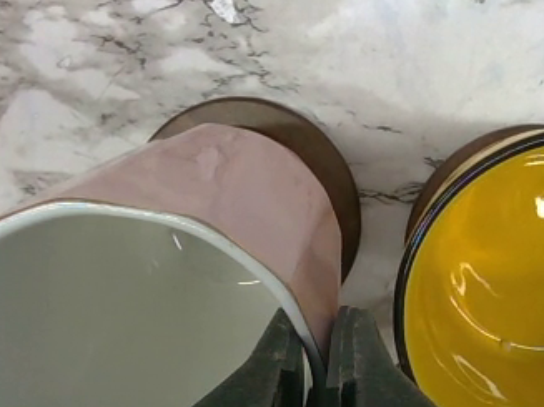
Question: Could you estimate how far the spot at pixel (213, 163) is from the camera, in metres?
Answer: 0.164 metres

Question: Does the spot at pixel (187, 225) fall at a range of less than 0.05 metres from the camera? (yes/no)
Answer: no

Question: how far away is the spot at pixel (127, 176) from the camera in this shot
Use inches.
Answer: 5.6 inches

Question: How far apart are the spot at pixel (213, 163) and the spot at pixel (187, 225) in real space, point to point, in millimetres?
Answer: 47 millimetres

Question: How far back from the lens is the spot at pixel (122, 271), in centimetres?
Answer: 18.0 centimetres

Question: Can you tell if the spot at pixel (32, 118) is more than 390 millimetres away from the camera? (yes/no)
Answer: no

